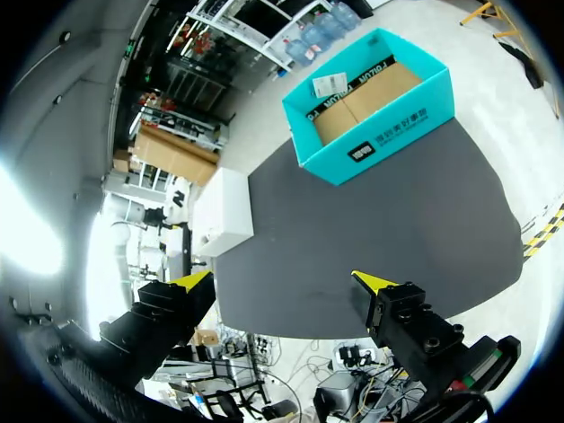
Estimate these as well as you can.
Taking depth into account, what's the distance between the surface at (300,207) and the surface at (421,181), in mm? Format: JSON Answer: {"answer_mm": 371}
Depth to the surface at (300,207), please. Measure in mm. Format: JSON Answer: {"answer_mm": 604}
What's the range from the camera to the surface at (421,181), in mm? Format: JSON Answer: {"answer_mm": 340}
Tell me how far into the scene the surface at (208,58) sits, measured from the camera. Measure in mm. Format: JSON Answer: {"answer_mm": 2674}
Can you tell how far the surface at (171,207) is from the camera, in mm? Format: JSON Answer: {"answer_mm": 807}
